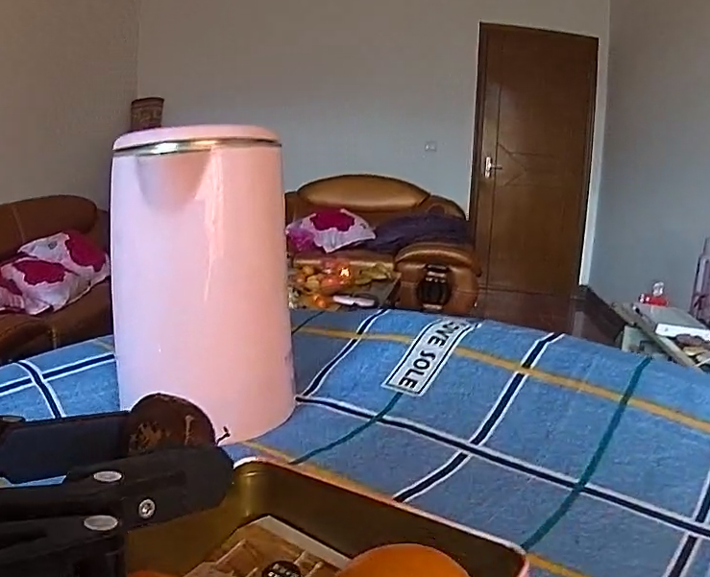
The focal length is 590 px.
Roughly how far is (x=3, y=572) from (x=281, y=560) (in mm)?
208

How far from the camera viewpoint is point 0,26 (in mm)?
2887

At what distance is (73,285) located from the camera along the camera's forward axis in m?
2.507

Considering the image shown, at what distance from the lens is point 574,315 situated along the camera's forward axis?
394.1 cm

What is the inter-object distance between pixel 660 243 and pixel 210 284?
307.0cm

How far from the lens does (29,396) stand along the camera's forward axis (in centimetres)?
41.7

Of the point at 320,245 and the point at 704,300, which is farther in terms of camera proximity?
the point at 320,245

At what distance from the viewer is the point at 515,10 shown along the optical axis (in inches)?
158.16

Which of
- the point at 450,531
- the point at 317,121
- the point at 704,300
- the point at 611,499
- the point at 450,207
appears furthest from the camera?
the point at 317,121

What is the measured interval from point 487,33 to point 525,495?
4.393 meters

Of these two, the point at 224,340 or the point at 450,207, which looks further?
the point at 450,207

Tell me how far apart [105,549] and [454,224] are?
366.5 centimetres

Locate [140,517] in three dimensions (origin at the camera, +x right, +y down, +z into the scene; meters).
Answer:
(-0.052, 0.052, 0.126)

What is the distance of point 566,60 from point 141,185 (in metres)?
4.414

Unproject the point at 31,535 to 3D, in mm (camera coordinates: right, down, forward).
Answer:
(-61, 41, 90)

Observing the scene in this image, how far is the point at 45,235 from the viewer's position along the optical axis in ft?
9.627

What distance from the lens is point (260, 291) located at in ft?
1.303

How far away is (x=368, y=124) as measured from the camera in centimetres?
427.6

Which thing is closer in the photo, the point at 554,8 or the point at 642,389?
the point at 642,389

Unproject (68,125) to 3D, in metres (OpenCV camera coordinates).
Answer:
(-1.939, -1.232, 3.647)

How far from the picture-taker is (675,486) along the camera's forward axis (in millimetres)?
303

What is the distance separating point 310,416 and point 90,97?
417.9 centimetres

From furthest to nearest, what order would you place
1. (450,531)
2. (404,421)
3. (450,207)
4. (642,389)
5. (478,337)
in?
(450,207) > (478,337) > (404,421) > (642,389) > (450,531)
